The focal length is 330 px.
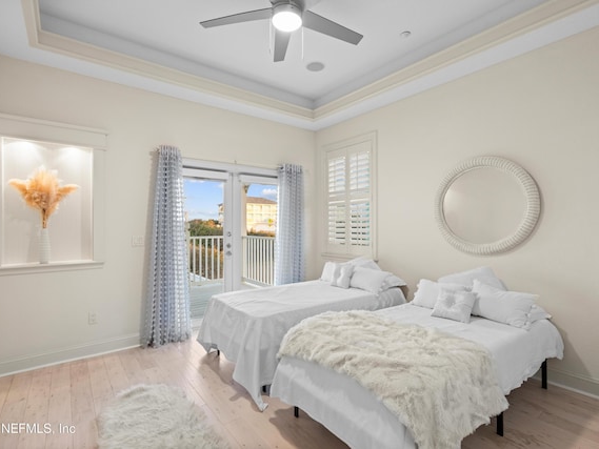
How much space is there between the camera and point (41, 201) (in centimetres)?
303

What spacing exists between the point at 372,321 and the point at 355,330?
10.7 inches

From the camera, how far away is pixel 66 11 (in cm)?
280

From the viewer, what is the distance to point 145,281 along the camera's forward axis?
3662mm

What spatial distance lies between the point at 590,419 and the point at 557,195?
1690 millimetres

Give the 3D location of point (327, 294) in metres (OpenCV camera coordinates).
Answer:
(0.30, 0.75, 3.46)

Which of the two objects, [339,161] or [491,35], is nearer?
[491,35]

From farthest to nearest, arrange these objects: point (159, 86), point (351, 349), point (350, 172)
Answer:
point (350, 172) > point (159, 86) > point (351, 349)

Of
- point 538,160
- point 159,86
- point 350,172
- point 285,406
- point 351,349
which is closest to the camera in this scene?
point 351,349

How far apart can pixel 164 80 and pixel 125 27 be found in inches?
21.4

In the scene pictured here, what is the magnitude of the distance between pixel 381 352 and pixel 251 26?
2965 millimetres

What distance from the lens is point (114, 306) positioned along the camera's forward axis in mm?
3481

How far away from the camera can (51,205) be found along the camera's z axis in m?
3.08

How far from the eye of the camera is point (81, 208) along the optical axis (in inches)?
133

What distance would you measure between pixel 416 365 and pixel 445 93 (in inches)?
118

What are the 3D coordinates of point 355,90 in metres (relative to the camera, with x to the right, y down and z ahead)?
(0.70, -1.68, 4.09)

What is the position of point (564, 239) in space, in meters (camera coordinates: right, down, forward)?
(2.21, 0.12, 2.74)

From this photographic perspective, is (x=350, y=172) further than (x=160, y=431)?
Yes

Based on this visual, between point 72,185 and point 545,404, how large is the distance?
179 inches

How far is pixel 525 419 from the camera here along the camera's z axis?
7.51ft

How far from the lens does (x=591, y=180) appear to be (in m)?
2.62

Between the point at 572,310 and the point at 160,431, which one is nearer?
the point at 160,431

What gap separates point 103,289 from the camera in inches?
135
